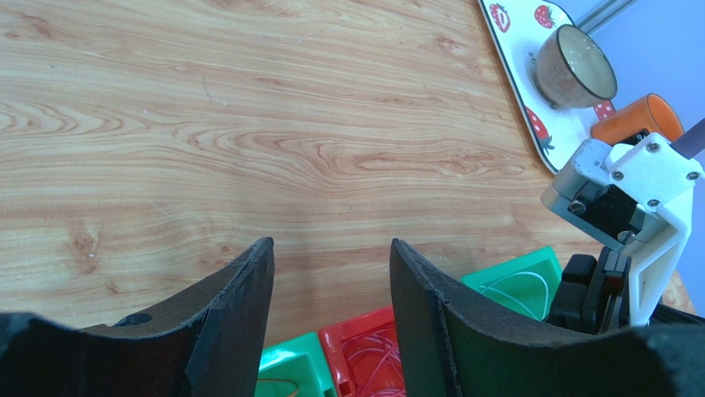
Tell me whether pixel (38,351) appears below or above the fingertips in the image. In the image, pixel (38,351) is below the fingertips.
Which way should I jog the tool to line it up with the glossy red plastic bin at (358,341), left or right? I'm going with right.
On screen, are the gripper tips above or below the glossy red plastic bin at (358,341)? In the picture, the gripper tips are above the glossy red plastic bin at (358,341).
